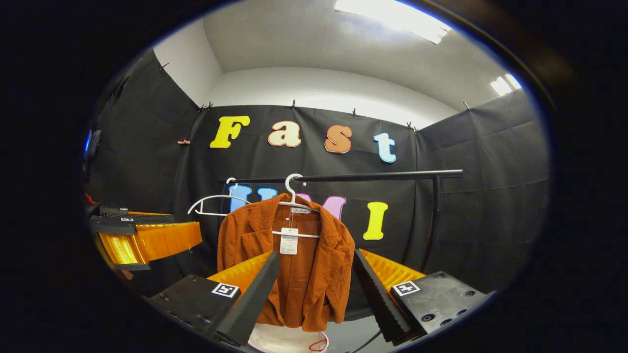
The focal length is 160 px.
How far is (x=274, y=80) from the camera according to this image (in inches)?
63.83

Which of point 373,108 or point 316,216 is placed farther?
point 373,108

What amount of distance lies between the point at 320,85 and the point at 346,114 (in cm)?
90.1

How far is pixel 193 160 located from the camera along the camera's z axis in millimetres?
885

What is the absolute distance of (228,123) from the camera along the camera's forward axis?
0.991 meters

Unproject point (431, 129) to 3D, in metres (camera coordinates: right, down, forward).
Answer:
(1.106, -0.551, 1.125)

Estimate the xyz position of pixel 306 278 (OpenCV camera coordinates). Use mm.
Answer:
(-27, 331, 383)

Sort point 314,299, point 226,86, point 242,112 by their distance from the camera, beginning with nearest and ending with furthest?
point 314,299
point 242,112
point 226,86

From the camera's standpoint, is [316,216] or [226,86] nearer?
[316,216]

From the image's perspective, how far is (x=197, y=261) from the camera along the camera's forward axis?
73.7cm

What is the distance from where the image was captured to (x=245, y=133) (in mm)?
997

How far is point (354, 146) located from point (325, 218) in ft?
2.708

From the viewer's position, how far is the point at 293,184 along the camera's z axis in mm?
964

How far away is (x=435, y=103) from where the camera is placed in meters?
1.926

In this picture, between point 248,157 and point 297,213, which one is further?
point 248,157

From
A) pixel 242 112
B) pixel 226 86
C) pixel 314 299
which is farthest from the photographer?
pixel 226 86

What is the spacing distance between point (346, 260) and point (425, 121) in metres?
2.339

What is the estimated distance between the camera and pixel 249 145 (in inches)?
38.75

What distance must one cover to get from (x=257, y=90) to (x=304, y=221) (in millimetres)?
1915

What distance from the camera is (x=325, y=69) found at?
1781mm

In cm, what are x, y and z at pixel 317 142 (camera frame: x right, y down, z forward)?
(1.6, -30.2, 106.5)

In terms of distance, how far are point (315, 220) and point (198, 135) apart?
116.0 centimetres

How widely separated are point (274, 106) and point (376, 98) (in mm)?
1379
